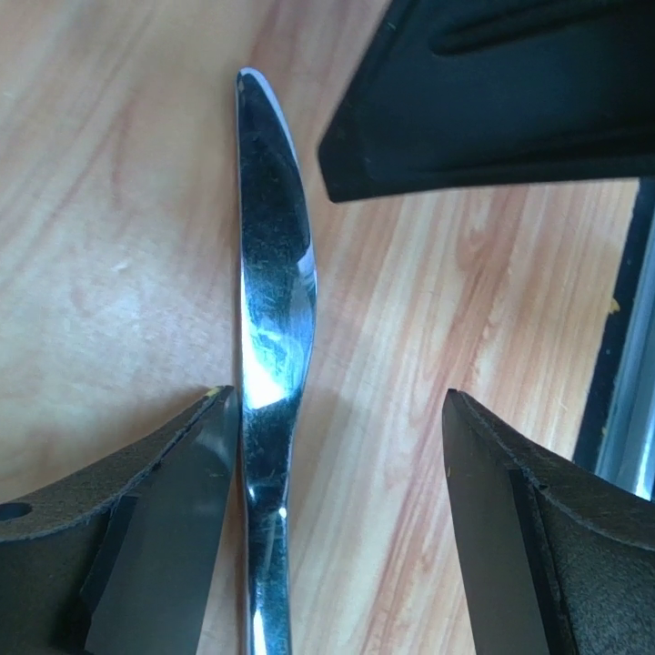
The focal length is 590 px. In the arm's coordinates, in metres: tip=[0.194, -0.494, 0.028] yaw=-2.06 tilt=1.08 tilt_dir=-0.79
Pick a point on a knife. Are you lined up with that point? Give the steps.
Knife: pixel (274, 314)
Where the gripper would land, going straight down: (304, 407)
Offset right in the image ~ -0.012 m
Offset up in the image ~ 0.025 m
Image right, in the arm's axes = (cos(yaw), sin(yaw)) = (cos(-2.06), sin(-2.06)) = (-0.470, -0.883)
Image up, in the arm's axes = (-sin(yaw), cos(yaw)) = (0.883, -0.470)
Move = offset right * image right + offset up * image up = -0.012 * (-0.470, -0.883) + 0.025 * (0.883, -0.470) = (0.028, -0.001) m
Goal = tip + move = (0.194, -0.494) + (0.028, -0.001) = (0.222, -0.495) m
Distance to move = sqrt(0.028**2 + (-0.001)**2) = 0.028 m
Lined up (within 0.02 m)? 0.028 >= 0.02, so no
